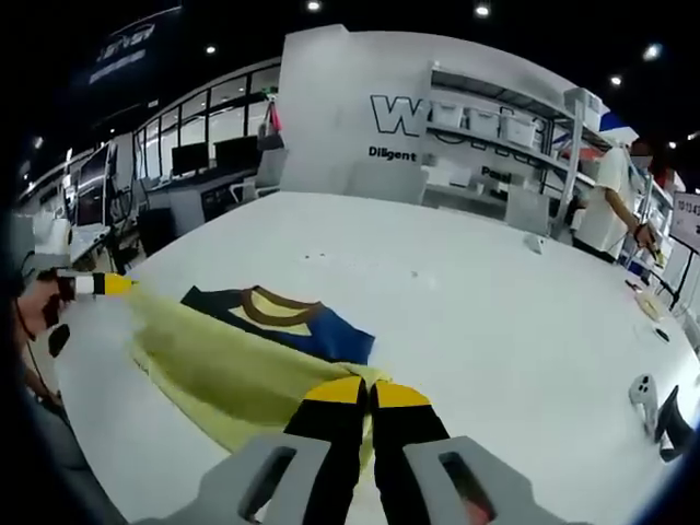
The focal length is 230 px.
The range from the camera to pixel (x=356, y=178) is 124.8 centimeters.
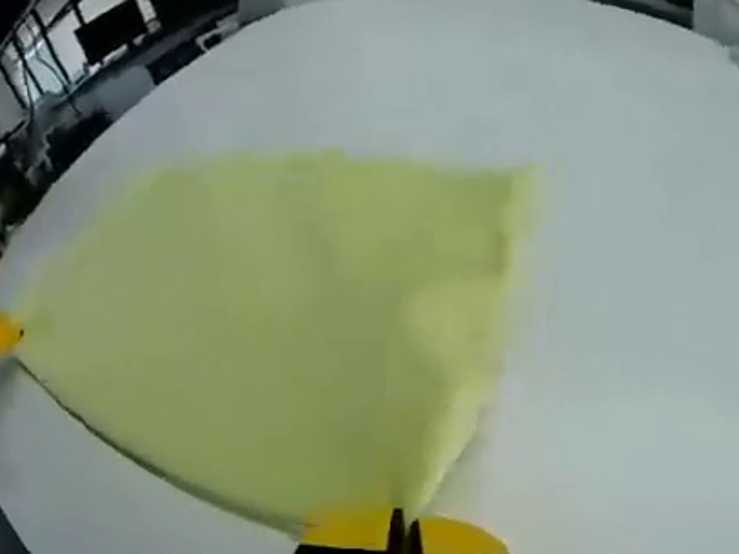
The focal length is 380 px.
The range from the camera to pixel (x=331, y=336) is 17.2 centimeters.
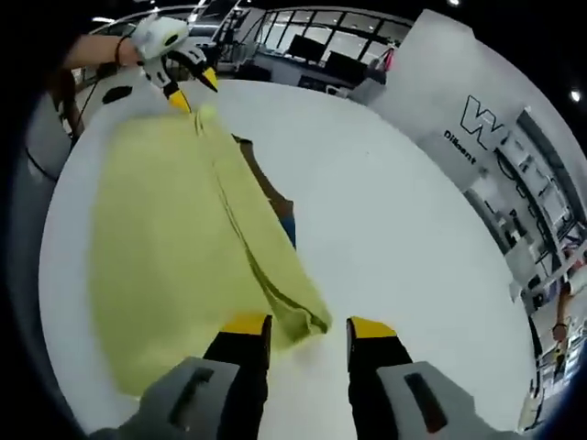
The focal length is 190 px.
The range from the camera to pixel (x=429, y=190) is 42.5 centimeters.
